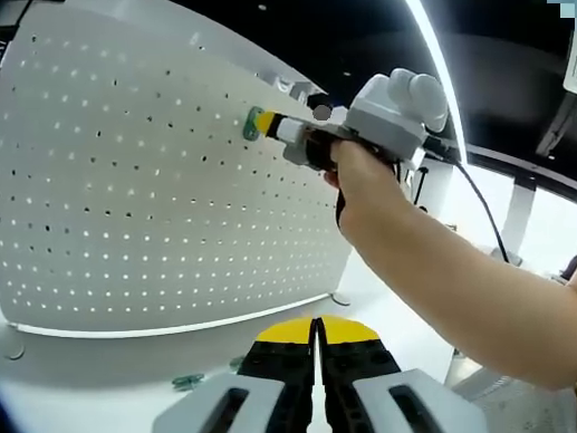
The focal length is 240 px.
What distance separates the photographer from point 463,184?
4344mm

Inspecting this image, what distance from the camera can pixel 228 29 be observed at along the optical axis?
220.0 centimetres

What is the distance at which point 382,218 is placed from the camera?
0.154 meters

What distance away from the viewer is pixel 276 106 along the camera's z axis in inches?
11.53

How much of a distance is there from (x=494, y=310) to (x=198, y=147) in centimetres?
30.5

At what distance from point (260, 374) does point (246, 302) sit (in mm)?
346

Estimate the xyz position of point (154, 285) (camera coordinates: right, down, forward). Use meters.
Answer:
(-0.174, 0.089, 0.261)

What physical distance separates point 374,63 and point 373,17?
34.10 inches

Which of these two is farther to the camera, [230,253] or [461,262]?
[230,253]

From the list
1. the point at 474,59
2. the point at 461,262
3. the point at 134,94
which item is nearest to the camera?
the point at 461,262

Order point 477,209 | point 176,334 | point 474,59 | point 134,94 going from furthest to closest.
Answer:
point 477,209 → point 474,59 → point 176,334 → point 134,94

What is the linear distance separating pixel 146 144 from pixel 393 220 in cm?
23.9

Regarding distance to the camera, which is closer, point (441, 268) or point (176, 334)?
point (441, 268)

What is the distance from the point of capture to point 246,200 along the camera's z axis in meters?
0.318

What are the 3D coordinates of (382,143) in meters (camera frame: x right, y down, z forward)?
(0.070, -0.056, 0.163)

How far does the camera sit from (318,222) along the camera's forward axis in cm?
44.5

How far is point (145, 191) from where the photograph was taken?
0.728 feet

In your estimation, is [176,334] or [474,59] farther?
[474,59]

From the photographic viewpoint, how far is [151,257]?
0.248m

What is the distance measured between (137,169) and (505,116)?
4058 millimetres

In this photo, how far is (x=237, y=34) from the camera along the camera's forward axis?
2.304 meters

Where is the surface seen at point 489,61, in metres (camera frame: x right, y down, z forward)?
(2.083, -1.642, 1.386)

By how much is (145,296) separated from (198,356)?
108 millimetres
